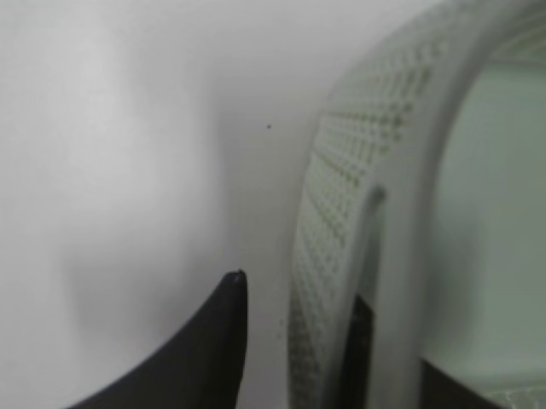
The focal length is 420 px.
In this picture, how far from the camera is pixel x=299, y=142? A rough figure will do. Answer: 0.16 m.
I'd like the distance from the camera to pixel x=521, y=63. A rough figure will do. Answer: 0.15 m.
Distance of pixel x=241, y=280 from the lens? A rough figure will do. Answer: 0.11 m.
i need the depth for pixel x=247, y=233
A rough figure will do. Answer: 0.16 m.
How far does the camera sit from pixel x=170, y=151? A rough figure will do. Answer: 0.15 m.
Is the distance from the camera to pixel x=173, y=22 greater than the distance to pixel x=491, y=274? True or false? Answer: False.
